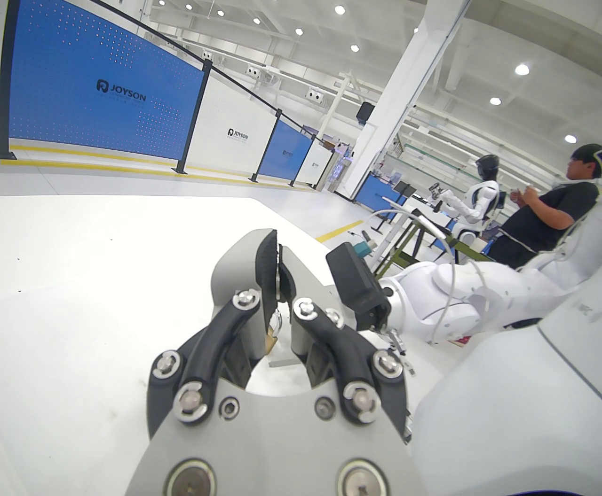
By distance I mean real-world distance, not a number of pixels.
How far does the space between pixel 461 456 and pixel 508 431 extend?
6.8cm

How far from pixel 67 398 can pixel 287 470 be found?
9.34 inches

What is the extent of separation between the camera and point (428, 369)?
168.8cm

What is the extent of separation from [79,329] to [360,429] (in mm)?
297

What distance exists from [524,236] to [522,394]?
206.5cm

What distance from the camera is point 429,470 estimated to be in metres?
0.28

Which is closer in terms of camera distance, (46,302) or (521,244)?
(46,302)

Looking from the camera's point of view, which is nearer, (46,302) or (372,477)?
(372,477)

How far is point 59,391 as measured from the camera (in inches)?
7.00

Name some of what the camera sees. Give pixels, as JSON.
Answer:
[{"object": "padlock", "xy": [272, 342]}, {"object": "key", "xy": [278, 279]}]

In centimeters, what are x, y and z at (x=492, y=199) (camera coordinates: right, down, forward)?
(190.2, -46.9, 196.0)

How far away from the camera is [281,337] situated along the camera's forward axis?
1.112ft

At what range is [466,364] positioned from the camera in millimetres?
371

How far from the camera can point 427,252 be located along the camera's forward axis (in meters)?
5.17

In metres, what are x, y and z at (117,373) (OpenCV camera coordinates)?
(-0.166, 0.122, 0.214)

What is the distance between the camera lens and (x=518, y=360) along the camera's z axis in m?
0.29

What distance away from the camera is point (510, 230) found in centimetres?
168.3
